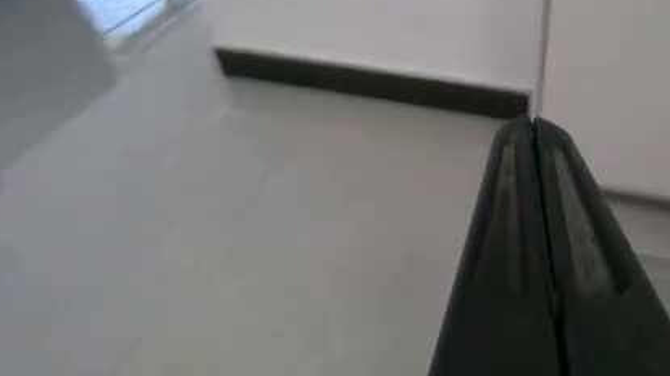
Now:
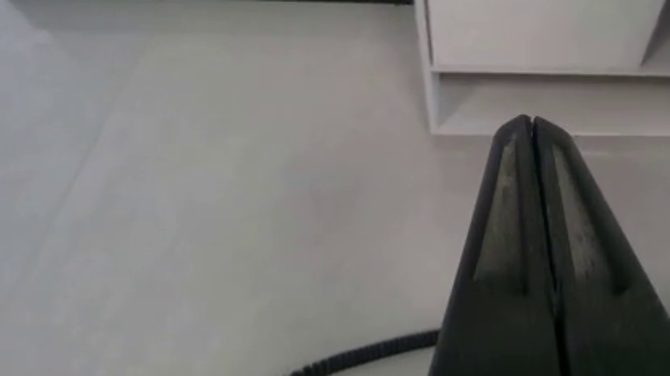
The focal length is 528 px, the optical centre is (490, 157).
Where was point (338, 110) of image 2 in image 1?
[448, 201]
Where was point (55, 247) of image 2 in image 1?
[219, 273]
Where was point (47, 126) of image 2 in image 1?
[231, 179]
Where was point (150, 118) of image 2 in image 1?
[304, 184]
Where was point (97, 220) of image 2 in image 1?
[251, 257]
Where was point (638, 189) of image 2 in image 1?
out of view
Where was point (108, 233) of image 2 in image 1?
[257, 269]
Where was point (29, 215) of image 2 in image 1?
[206, 244]
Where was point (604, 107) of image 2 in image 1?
out of view
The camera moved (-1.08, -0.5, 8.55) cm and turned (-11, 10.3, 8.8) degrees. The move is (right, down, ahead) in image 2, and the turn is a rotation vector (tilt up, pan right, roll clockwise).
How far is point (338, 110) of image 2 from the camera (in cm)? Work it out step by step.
Same point in image 1: (448, 201)
Lens distortion: small
Without the rotation = (448, 201) rotated by (11, -10.3, -8.8) degrees = (350, 113)
Disparity in x = 350 - 338 = 12 px
Pixels from centre = 350 - 490 = -140 px
Depth = (focal length * move right - pixels from centre * move ahead) / disparity = (528 * (-1.08) - (-140) * 8.55) / 12 = (-570.24 - (-1197)) / 12 = 626.76 / 12 = 52.2 cm
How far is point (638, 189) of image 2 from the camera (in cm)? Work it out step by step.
Same point in image 1: out of view, so can't triangulate
Depth by eye: about 50.2 cm
